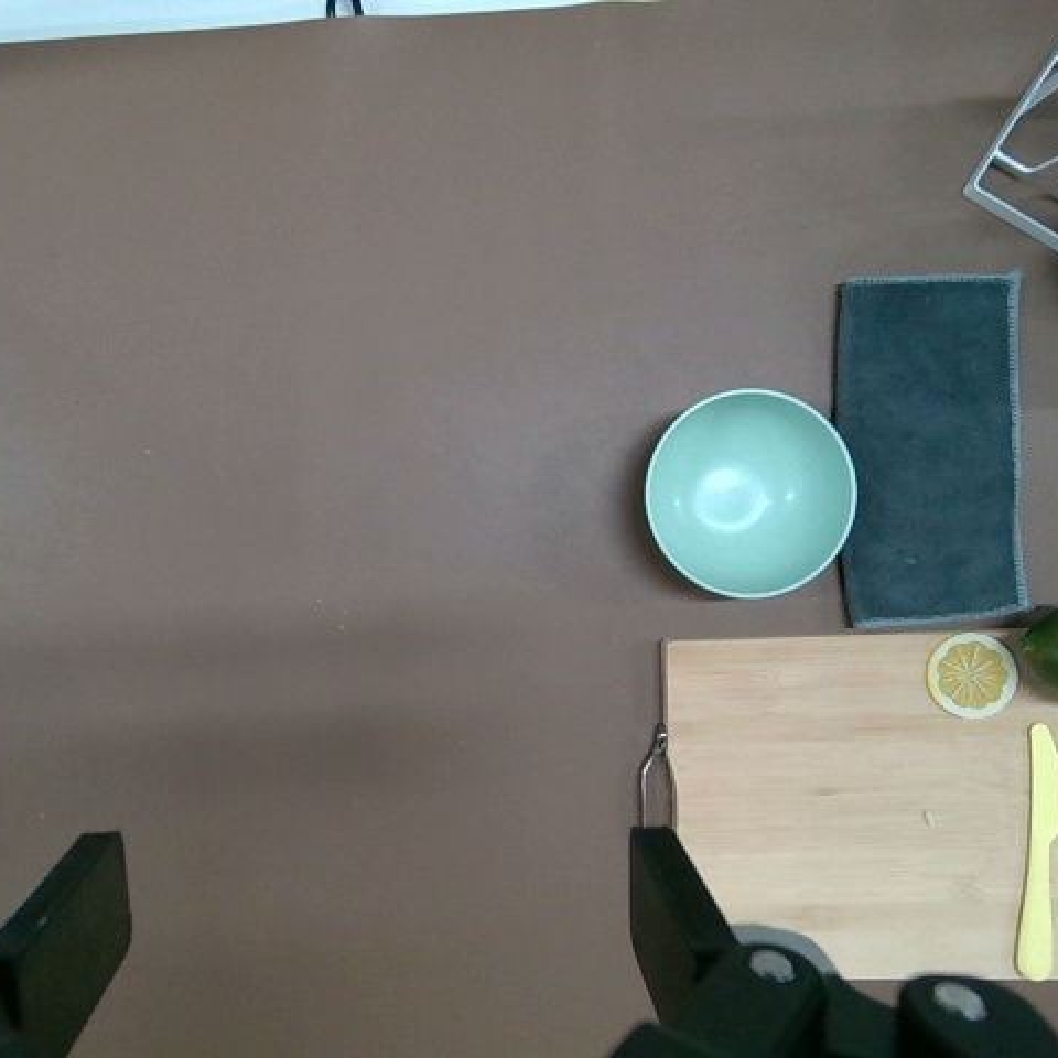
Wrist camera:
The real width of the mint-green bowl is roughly 13.1 centimeters.
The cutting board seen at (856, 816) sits 57.6 centimeters from the camera.
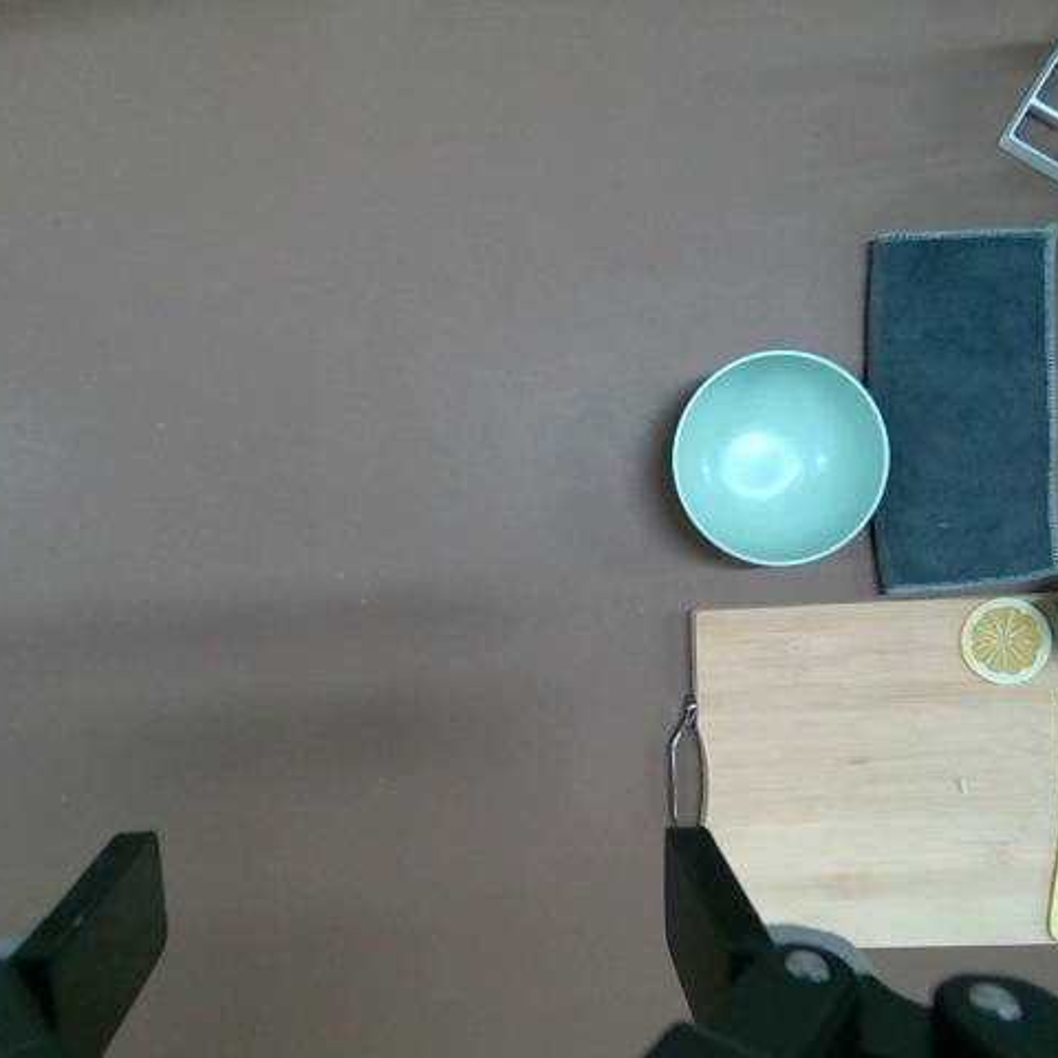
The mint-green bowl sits 56.2 centimeters from the camera.
